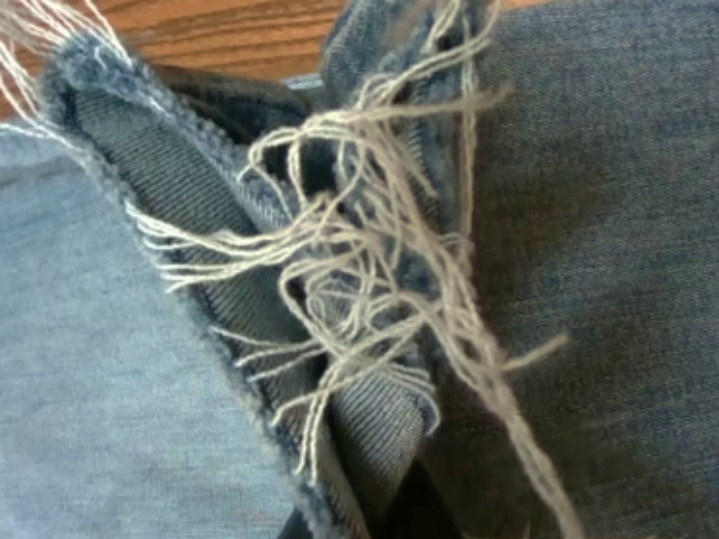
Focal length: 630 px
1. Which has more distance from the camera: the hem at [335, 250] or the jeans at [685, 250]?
jeans
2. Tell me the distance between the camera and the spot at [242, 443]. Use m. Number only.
0.282
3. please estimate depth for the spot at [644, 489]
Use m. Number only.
0.205
